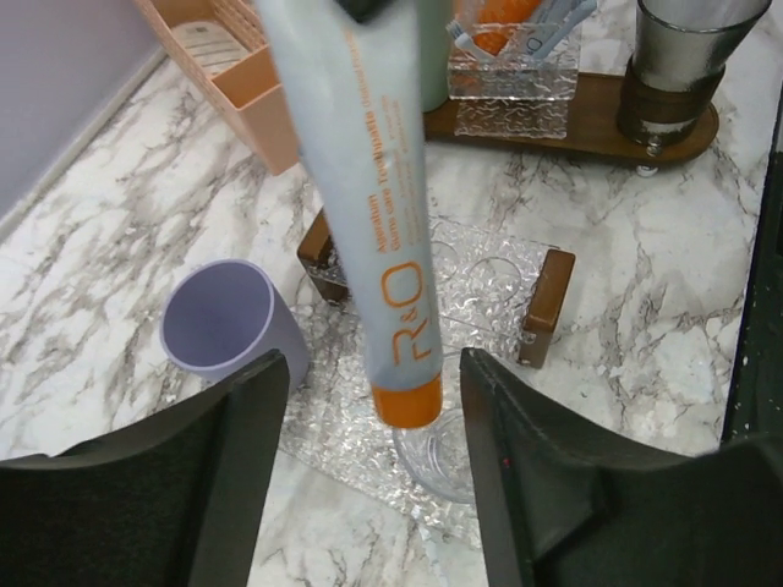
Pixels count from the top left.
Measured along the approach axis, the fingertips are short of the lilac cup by 13.3 cm.
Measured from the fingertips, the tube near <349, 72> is 8.3 cm away.
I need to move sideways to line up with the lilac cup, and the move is 11.5 cm to the left.
